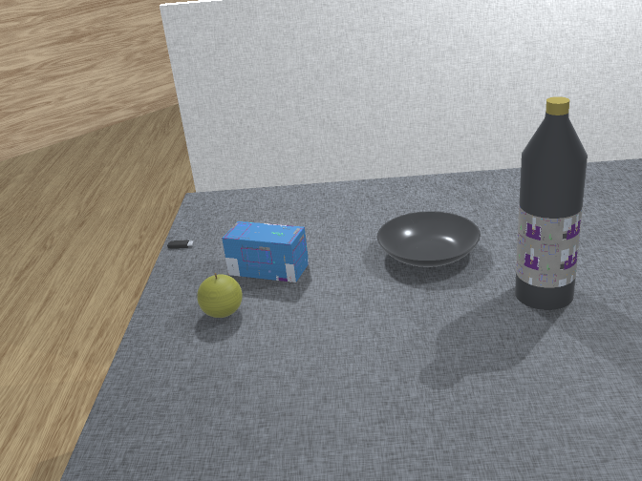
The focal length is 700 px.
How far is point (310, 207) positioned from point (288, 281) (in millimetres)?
281

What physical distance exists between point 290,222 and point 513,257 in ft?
1.425

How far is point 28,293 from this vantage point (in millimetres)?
2627

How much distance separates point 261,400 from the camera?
0.932 meters

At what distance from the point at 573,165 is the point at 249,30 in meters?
0.829

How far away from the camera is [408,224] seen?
4.182ft

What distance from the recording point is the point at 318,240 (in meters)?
1.301

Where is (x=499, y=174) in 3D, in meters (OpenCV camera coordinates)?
(0.379, -0.141, 1.485)

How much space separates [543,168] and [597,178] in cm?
54.7

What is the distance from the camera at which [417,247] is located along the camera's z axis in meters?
1.237

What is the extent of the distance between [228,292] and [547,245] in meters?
0.477

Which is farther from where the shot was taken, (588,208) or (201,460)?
(588,208)

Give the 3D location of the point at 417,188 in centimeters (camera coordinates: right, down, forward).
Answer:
(20.0, -10.9, 146.0)

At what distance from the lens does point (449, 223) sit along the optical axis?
1.262 metres

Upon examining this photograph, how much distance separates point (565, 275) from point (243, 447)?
1.706ft

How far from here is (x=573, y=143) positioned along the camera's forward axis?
93.7 centimetres

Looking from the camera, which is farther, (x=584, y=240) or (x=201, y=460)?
(x=584, y=240)

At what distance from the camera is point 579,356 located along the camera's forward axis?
0.947 m

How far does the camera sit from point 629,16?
147.4 centimetres

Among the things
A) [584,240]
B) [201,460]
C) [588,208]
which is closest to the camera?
[201,460]

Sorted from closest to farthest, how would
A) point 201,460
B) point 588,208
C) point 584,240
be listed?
1. point 201,460
2. point 584,240
3. point 588,208

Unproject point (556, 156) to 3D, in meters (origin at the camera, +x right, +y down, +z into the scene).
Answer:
(0.316, -0.113, 0.935)
